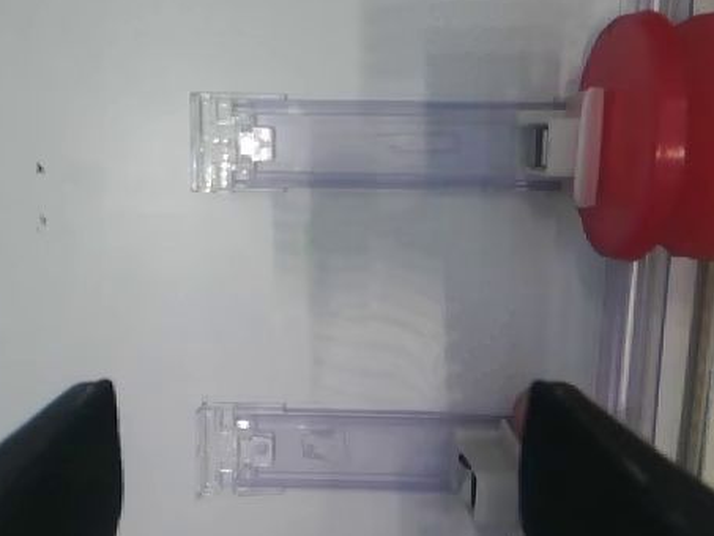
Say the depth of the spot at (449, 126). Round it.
30 centimeters
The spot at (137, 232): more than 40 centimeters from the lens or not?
no
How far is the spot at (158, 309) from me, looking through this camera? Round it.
31 centimeters
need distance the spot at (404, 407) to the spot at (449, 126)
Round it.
12 centimeters
